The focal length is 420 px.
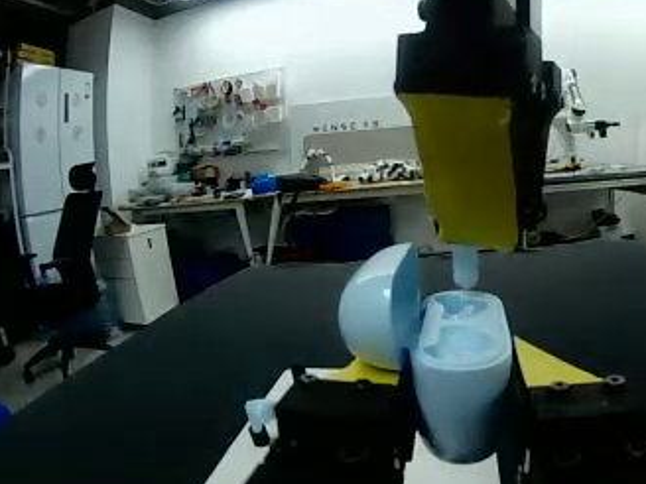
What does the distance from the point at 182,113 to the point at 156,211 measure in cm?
104.1

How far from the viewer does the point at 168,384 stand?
0.35 m

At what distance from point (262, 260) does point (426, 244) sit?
1.19 metres

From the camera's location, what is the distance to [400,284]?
0.340 feet

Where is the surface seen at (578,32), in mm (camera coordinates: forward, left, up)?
(2348, -1798, 1561)

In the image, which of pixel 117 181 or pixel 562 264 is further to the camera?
pixel 117 181

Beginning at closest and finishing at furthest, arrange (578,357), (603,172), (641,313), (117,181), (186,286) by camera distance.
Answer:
(578,357)
(641,313)
(603,172)
(186,286)
(117,181)

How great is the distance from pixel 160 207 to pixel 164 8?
6.745 ft

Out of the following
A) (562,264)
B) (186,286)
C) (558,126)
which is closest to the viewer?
(562,264)

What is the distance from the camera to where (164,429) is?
0.915 ft

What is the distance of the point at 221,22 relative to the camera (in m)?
3.35

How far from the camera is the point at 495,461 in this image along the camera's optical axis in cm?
18.8

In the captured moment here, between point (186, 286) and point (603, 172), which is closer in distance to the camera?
point (603, 172)

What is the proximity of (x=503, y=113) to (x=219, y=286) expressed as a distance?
0.63m

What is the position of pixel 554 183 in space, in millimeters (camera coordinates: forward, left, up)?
(1917, -1201, 294)

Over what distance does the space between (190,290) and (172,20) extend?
2.55 metres

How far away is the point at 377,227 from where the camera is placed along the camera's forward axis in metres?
2.83

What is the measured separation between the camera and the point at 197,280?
294.7 centimetres

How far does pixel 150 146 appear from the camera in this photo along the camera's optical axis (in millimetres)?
3683

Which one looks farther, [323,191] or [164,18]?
[164,18]

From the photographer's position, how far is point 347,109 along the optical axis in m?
3.05

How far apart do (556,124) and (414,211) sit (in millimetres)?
1180

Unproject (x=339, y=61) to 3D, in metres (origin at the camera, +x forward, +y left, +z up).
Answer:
(3.029, -0.071, 1.377)
